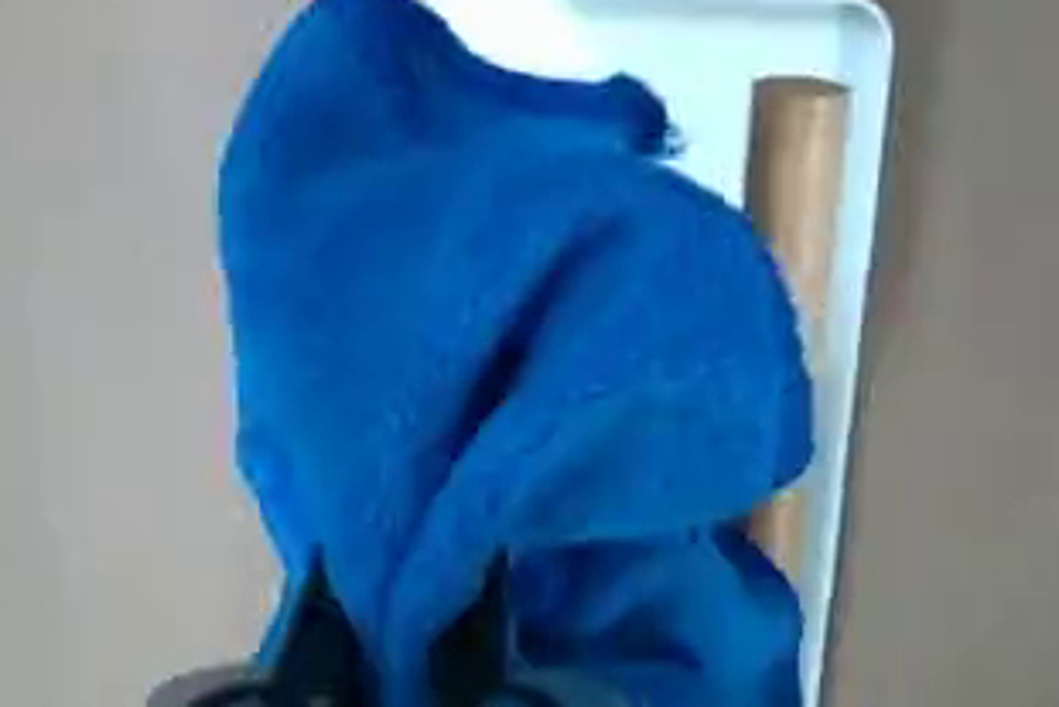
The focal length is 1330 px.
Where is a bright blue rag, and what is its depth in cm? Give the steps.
Pixel: (514, 339)
Endpoints: (258, 495), (808, 406)
Apparent size = √((808 − 258)² + (495 − 406)²) = 557 px
Actual size ≈ 6.5 cm
Distance from the camera = focal length × actual size ÷ apparent size = 1330 × 6.5 ÷ 557 = 15.5 cm
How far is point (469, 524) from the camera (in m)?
0.137
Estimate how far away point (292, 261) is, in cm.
15.8
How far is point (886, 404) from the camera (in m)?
0.313
